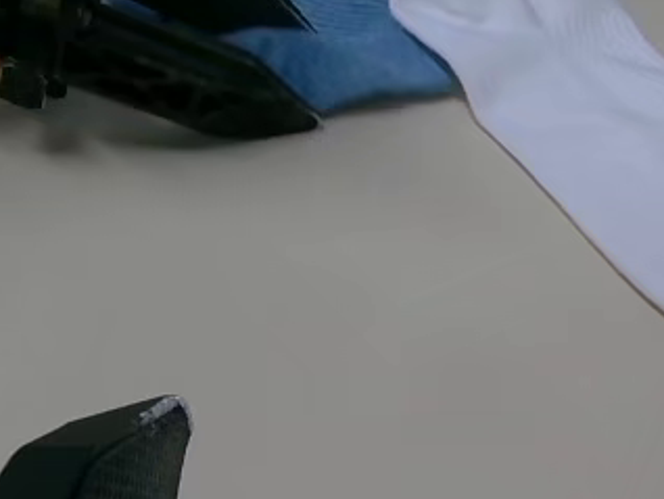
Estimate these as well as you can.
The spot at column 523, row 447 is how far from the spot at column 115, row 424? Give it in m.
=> around 0.10 m
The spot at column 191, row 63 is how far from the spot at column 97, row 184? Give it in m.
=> around 0.04 m
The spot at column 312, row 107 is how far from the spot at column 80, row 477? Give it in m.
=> around 0.20 m
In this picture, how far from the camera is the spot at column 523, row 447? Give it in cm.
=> around 17 cm
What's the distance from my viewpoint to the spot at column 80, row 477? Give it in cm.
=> around 7 cm
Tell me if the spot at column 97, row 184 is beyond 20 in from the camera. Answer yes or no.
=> no
